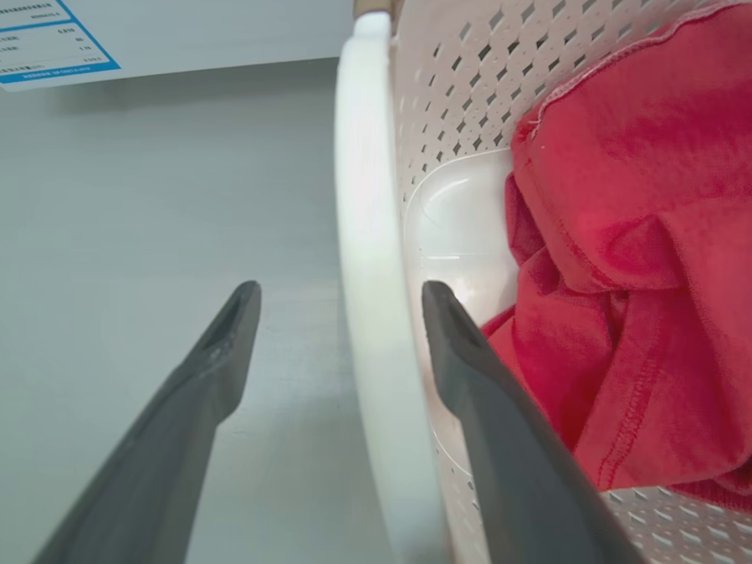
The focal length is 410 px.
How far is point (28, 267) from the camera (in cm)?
23.7
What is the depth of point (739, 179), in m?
0.137
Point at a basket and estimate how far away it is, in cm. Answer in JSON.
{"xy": [503, 25], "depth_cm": 14.7}
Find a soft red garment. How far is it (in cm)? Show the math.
Position in the image: (682, 339)
Opposite edges: (679, 28), (679, 489)
Apparent size = 489 − 28 = 461 px
Physical size ≈ 17.2 cm
Depth = focal length × physical size ÷ apparent size = 410 × 17.2 ÷ 461 = 15.3 cm
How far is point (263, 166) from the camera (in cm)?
24.6
